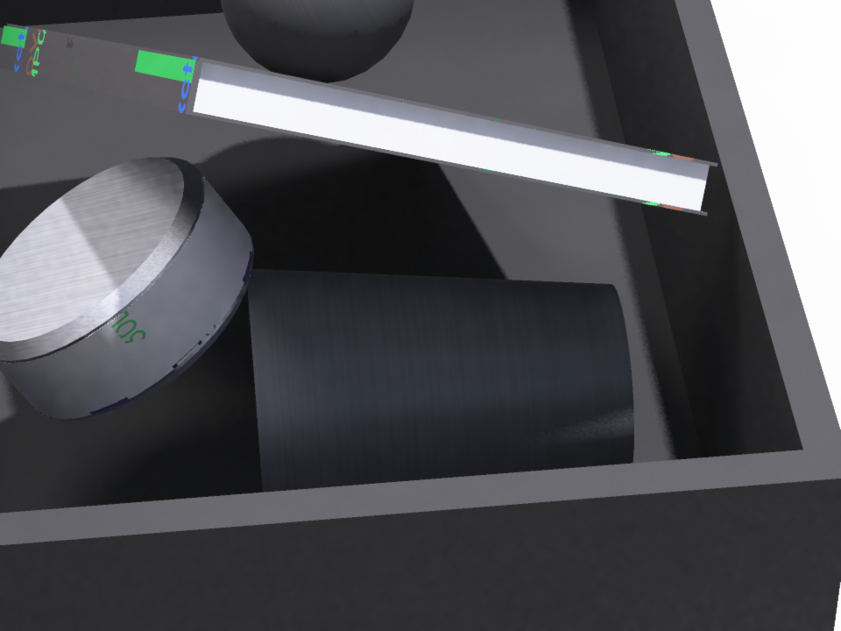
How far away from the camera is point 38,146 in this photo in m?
1.005

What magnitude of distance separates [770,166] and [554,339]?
213 millimetres

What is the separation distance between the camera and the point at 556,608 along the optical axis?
73.4cm

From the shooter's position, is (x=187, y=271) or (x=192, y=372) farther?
(x=192, y=372)

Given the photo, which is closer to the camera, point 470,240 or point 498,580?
point 498,580

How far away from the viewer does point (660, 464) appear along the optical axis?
715 millimetres

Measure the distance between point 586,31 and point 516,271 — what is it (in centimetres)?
14.4

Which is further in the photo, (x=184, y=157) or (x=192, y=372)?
(x=184, y=157)

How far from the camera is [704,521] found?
71.7cm

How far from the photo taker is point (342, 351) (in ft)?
2.629

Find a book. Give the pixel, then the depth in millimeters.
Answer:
(357,118), 744 millimeters

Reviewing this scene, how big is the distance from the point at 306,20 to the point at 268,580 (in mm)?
245

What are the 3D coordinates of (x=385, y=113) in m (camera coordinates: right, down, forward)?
(-0.010, -0.056, 0.747)

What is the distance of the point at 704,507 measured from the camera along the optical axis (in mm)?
713

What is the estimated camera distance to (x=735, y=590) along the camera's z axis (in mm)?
737

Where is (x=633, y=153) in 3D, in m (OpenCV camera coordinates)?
(0.061, -0.046, 0.776)

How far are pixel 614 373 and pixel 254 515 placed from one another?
153 mm

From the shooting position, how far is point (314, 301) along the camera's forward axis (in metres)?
0.812

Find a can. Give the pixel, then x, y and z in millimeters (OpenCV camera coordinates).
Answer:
(119, 288), at (-87, -8, 784)
